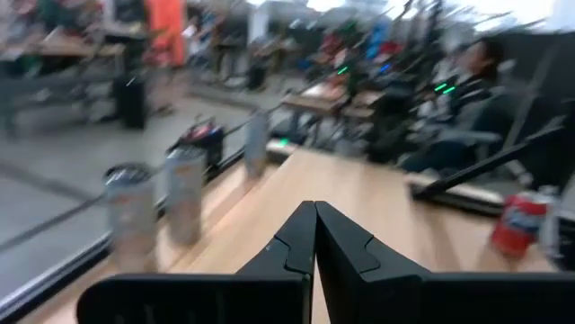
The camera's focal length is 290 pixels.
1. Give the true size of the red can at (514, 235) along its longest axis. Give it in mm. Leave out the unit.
130
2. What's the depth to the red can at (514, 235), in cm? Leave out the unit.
55.3
